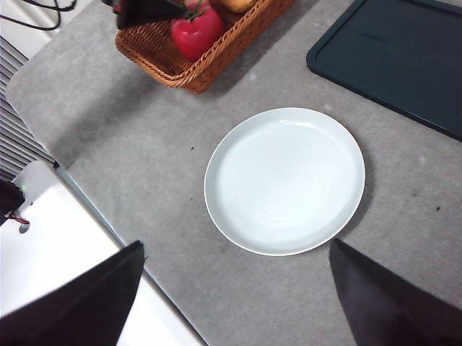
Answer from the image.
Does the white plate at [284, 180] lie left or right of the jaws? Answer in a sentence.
To center on the white plate, the arm must translate right.
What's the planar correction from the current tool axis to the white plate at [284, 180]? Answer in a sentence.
To center the white plate at [284, 180] on the tool axis, the gripper moves 6cm right and 8cm down.
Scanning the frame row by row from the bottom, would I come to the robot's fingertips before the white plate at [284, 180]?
Yes.
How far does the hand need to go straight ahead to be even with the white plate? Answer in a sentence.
Only counting the approach direction, the white plate is forward of the fingertip plane by 25cm.
